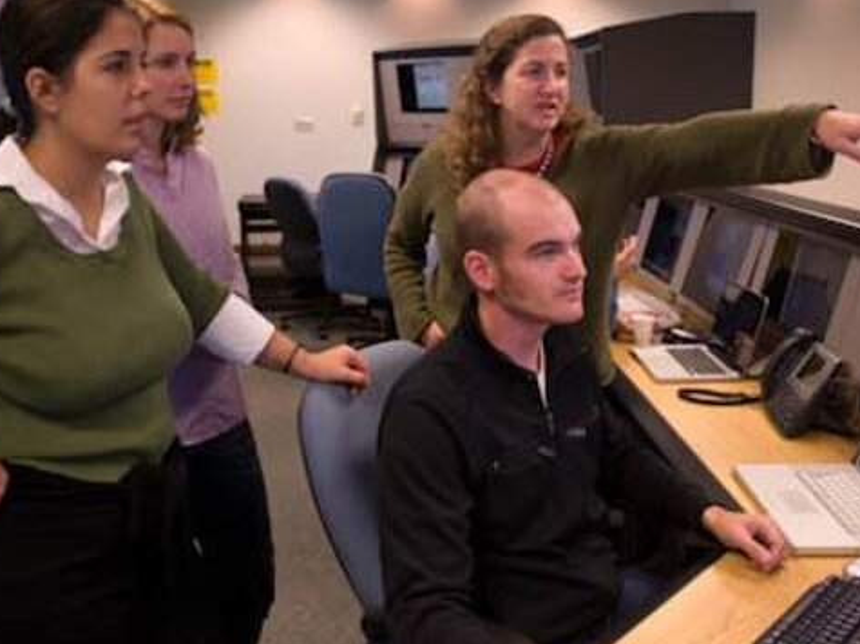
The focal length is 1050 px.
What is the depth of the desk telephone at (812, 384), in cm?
202.1
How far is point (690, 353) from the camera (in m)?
2.564
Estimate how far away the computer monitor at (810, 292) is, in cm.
235.9
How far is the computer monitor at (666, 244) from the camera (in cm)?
343.8
